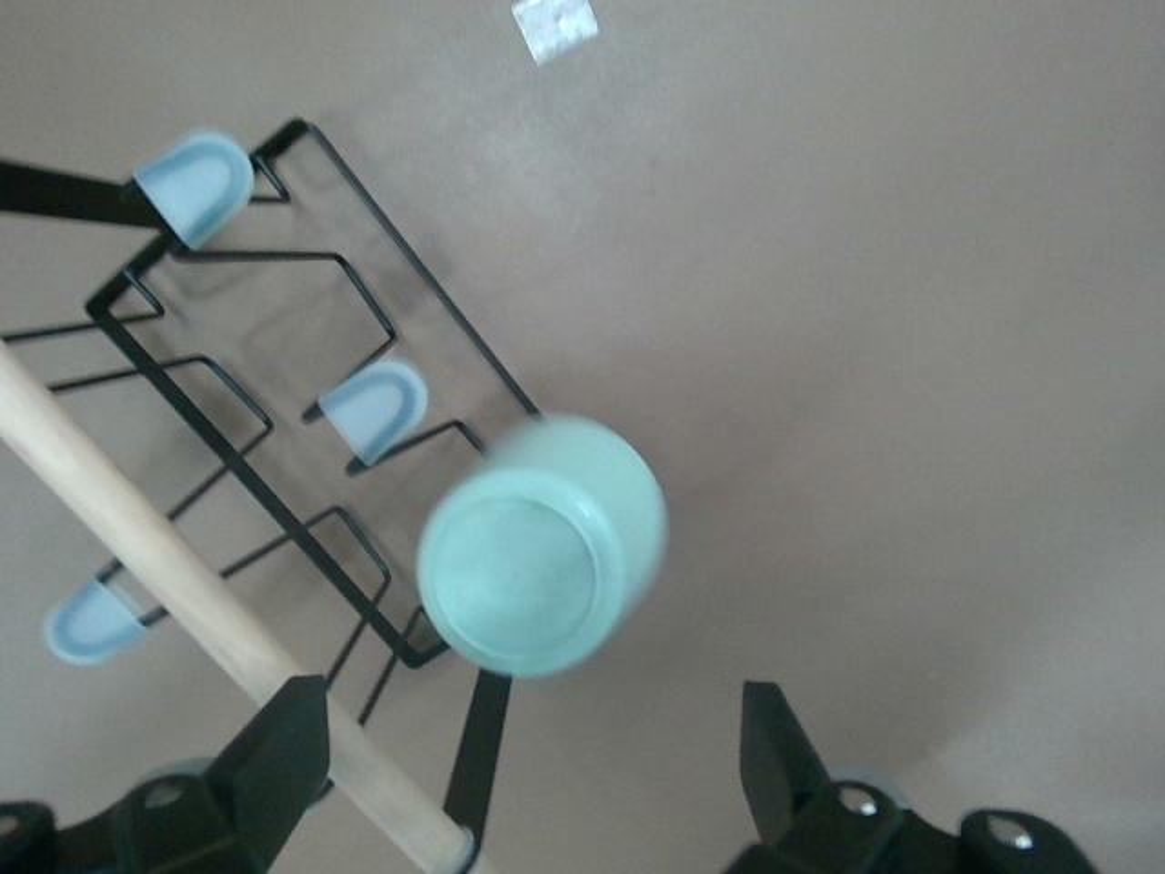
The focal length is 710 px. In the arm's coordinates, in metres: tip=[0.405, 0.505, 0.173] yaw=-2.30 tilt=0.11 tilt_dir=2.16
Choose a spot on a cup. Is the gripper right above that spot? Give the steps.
Cup: at (541, 569)
Going straight down, the gripper lands at: (551, 617)
Error right in the image ≈ -0.003 m
Error up in the image ≈ 0.014 m
Image right, in the arm's axes = (cos(yaw), sin(yaw)) = (cos(-2.30), sin(-2.30)) = (-0.666, -0.746)
Image up, in the arm's axes = (-sin(yaw), cos(yaw)) = (0.746, -0.666)
Move = error right × image right + error up × image up = -0.003 × (-0.666, -0.746) + 0.014 × (0.746, -0.666) = (0.012, -0.007) m
Goal = tip + move = (0.405, 0.505) + (0.012, -0.007) = (0.417, 0.498) m
Length of the move = √(0.012² + (-0.007)²) = 0.014 m
Lined up (within 0.02 m)? 0.014 < 0.02, so yes
